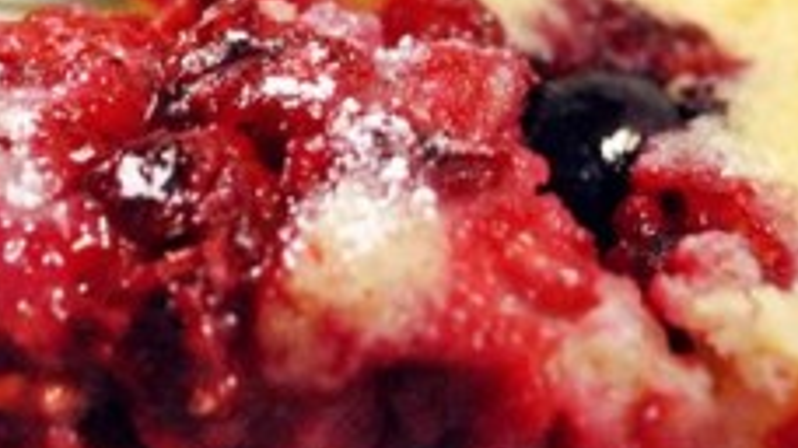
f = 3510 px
camera range to the spot at pixel 117,257	245 millimetres
camera range to the blueberry seen at 596,134	260 millimetres
camera range to the spot at pixel 260,117	250 millimetres
